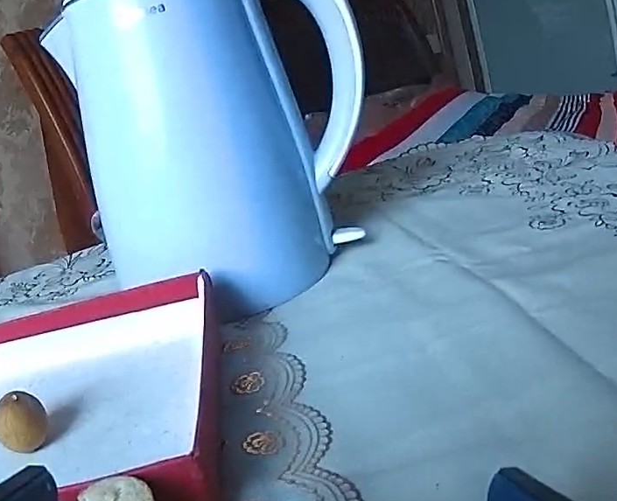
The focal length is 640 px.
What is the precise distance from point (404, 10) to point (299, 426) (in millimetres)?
2578

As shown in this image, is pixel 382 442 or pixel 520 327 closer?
pixel 382 442

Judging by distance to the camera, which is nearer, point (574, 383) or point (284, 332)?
point (574, 383)

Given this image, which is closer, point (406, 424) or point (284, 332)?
point (406, 424)

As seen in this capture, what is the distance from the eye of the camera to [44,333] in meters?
0.39

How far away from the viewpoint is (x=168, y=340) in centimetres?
38.4

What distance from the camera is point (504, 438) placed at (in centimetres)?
23.6

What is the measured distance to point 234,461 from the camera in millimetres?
261

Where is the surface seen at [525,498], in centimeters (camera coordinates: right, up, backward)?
(4.0, -4.4, -10.8)

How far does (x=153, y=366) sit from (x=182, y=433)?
79 millimetres

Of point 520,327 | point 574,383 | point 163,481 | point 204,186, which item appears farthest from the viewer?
point 204,186

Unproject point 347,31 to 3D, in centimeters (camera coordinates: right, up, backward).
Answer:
(2.7, 14.8, -42.3)

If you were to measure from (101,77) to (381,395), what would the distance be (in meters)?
0.27

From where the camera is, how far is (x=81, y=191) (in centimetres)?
124.8

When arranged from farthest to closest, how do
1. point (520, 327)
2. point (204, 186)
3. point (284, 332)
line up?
1. point (204, 186)
2. point (284, 332)
3. point (520, 327)

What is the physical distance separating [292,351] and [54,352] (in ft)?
0.51

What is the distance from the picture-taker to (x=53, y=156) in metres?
1.26

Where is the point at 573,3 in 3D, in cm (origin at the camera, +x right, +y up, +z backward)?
(144.3, 136.7, -317.1)

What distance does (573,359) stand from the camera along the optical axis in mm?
277

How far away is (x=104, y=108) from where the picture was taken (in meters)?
0.41

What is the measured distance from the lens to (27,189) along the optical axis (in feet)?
4.21

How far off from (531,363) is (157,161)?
0.835 feet

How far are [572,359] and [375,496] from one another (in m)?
0.12
